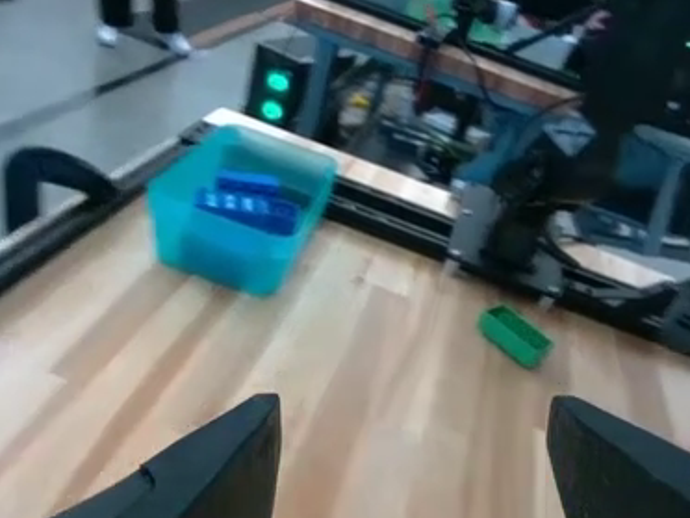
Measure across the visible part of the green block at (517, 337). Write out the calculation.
Actual size ≈ 6.8 cm
Edges: (483, 312), (544, 357)
Size in the image = sqrt((544 - 483)^2 + (357 - 312)^2) = 76 px
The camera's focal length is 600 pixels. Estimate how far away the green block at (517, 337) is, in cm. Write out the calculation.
Distance = focal length * actual size / size in the image = 600 * 6.8 / 76 = 53.7 cm
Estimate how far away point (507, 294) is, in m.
0.635
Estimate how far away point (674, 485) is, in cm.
7.2
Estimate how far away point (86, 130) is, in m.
2.481
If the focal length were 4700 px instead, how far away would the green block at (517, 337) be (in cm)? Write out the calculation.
Distance = focal length * actual size / size in the image = 4700 * 6.8 / 76 = 420.5 cm
